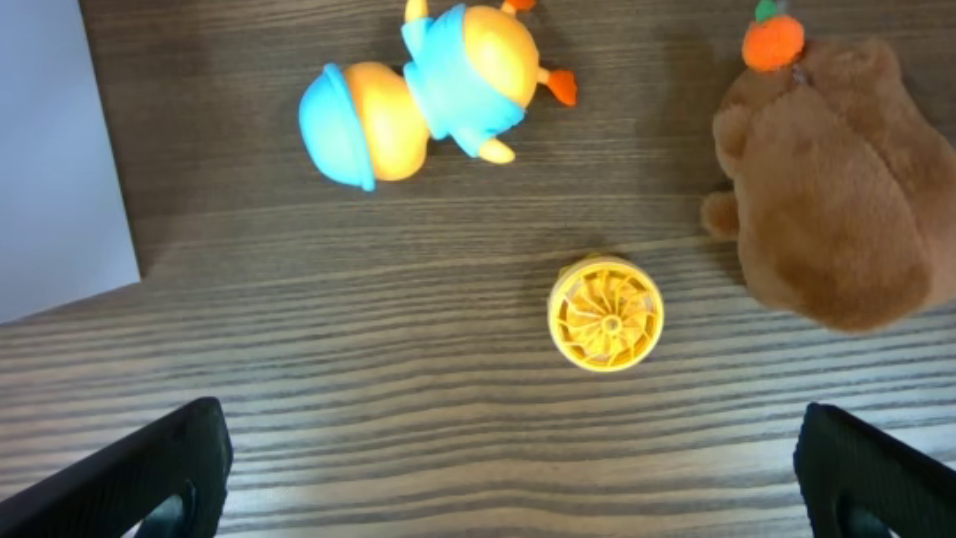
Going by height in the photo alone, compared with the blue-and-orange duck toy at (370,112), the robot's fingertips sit lower.
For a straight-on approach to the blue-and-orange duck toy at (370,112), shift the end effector 0.059 metres to the left and 0.015 metres up.
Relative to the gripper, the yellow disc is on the right.
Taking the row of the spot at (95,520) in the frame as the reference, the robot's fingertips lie above it.
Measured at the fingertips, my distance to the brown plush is 0.150 metres.
